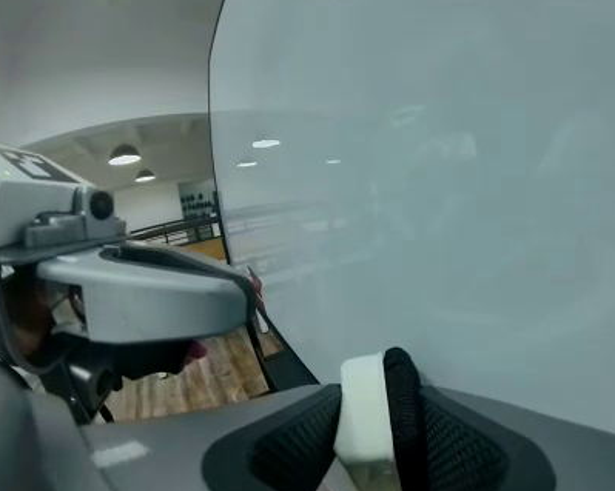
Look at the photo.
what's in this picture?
a gripper is holding a white and black block against a big, shiny whiteboard-like surface, with part of a room visible to the left.

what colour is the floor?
the floor is a brown wood colour.

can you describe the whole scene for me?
a large glossy pale panel fills most of the view, with ceiling lights reflected in it. a gripper at the bottom holds a white and black block, and another grey gripper-like device is on the left. behind that there's a room with a wooden floor, dome-shaped hanging lights and a dark railing.

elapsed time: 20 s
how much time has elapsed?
20 seconds

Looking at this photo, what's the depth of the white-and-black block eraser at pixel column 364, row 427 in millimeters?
79 millimetres

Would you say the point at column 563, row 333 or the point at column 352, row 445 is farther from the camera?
the point at column 352, row 445

